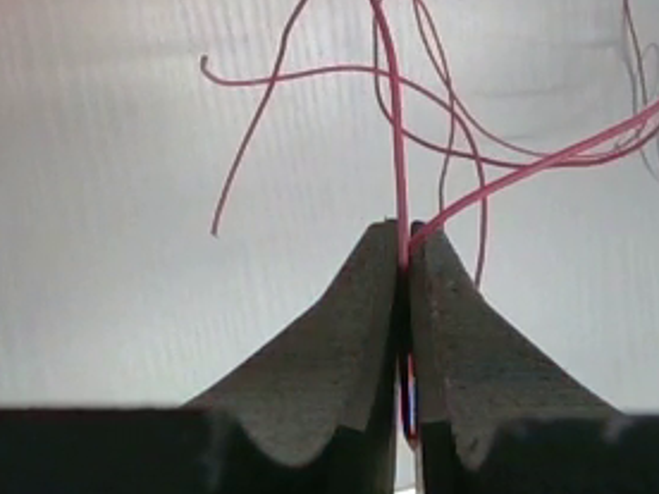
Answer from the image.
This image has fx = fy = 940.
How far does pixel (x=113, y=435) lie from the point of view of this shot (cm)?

3

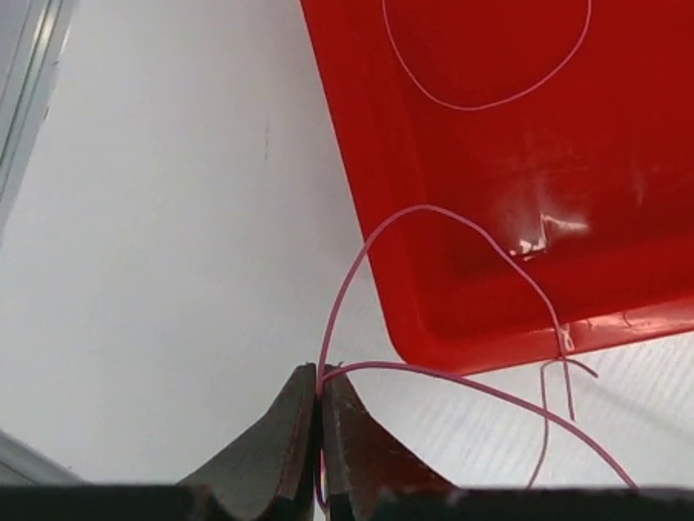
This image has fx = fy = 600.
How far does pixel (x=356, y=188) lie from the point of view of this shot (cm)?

21

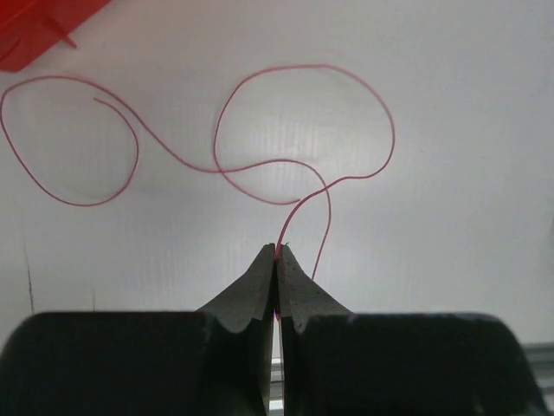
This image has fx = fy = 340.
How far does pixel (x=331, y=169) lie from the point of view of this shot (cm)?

25

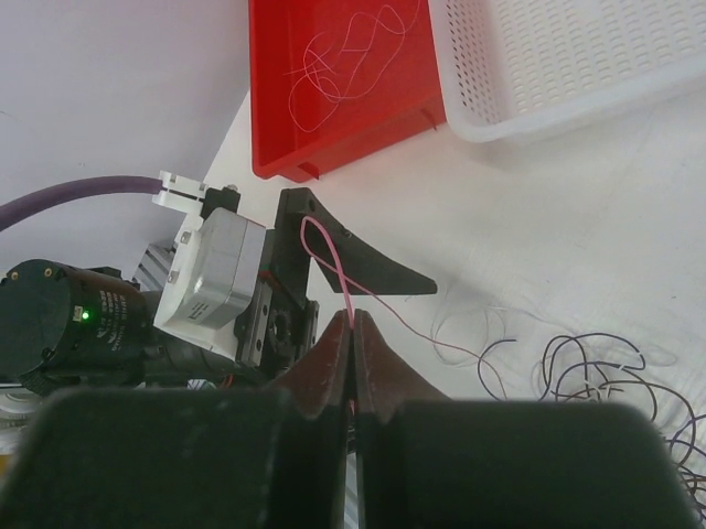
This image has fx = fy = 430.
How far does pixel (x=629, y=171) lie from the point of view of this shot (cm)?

39

